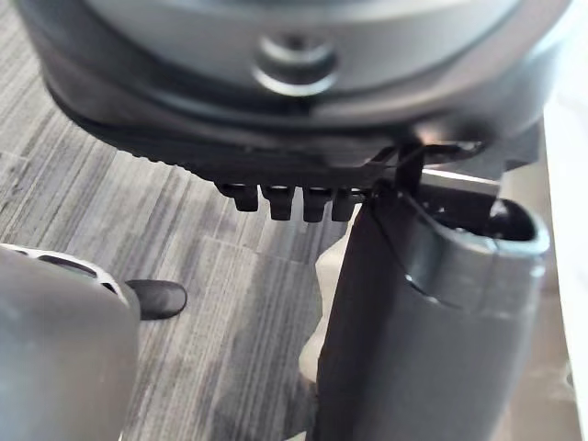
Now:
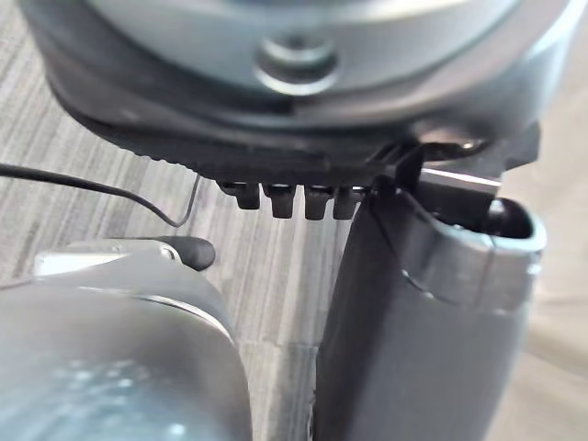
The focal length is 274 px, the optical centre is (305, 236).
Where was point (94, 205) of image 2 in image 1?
hidden
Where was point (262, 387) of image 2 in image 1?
[236, 297]
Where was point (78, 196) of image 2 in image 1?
hidden
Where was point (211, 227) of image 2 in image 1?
hidden
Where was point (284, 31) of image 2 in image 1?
moved
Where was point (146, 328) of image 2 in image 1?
out of view
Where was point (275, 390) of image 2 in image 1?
[248, 303]
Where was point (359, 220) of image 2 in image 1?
on the gripper
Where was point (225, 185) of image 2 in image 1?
on the gripper
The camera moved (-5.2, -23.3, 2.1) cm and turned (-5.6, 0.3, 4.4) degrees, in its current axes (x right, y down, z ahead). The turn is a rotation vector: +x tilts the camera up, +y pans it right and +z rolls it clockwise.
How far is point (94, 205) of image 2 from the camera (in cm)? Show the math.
Same point in image 1: hidden, so can't triangulate
Estimated depth ≈ 51.1 cm
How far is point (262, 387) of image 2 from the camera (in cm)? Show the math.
Same point in image 1: (236, 297)
Lens distortion: small
Without the rotation = (236, 297) rotated by (5.6, -0.3, -4.4) degrees = (239, 275)
Parallax in y = 275 - 387 = -112 px
Pixels from centre = 275 - 236 = 39 px
Depth = (focal length × move down - pixels from centre × move ahead) / parallax = (274 × (-23.3) - 39 × 2.1) / (-112) = (-6384.2 - 81.9) / (-112) = -6466.1 / (-112) = 57.7 cm
